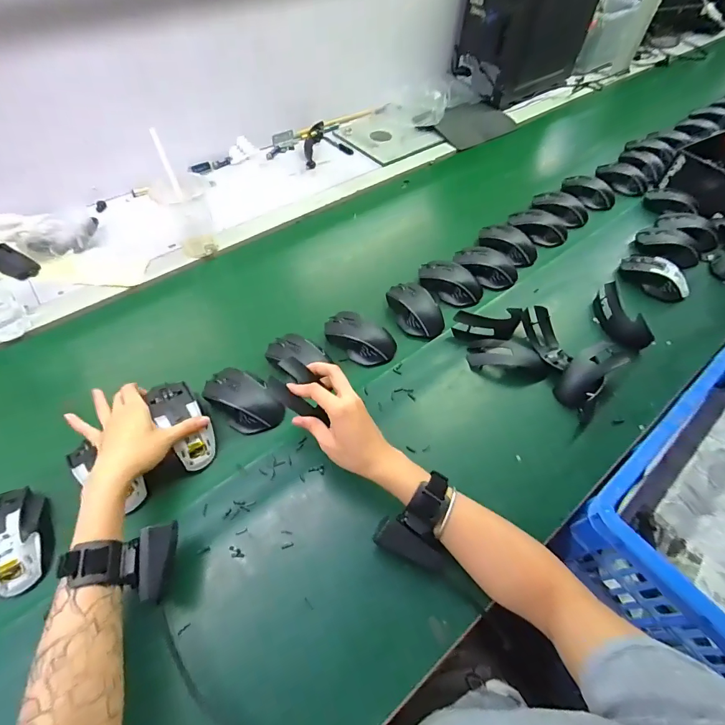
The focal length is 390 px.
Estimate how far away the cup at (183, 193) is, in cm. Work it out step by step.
Edge pixels: (148, 131), (217, 248)
Actual span ≈ 23.5 cm
Span in the image = sqrt((217 - 148)^2 + (248 - 131)^2) = 136 px
Distance = focal length * actual span / span in the image = 390 * 23.5 / 136 = 67.4 cm
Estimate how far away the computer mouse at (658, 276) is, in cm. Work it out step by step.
Edge pixels: (621, 260), (689, 293)
Actual span ≈ 13.7 cm
Span in the image = sqrt((689 - 621)^2 + (293 - 260)^2) = 76 px
Distance = focal length * actual span / span in the image = 390 * 13.7 / 76 = 70.3 cm
